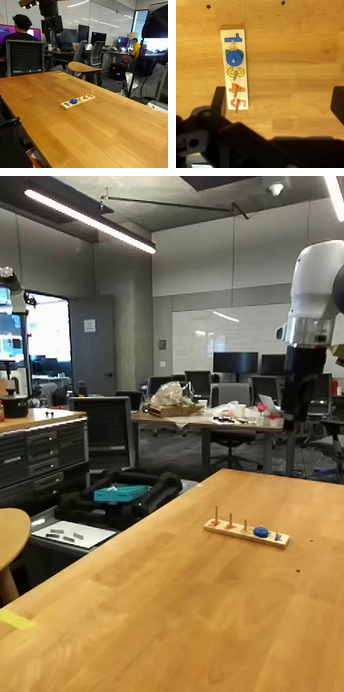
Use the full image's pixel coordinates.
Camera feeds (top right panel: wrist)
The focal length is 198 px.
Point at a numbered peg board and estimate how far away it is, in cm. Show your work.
Position in the image: (241, 80)
Opposite edges: (224, 72), (246, 70)
Apparent span = √((246 - 224)² + (72 - 70)²) = 22 px
Physical span ≈ 5.6 cm
Depth = focal length · physical span / apparent span = 198 · 5.6 / 22 = 50.4 cm
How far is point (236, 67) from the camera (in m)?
0.486
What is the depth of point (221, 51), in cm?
47.7
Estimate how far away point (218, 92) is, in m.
0.144
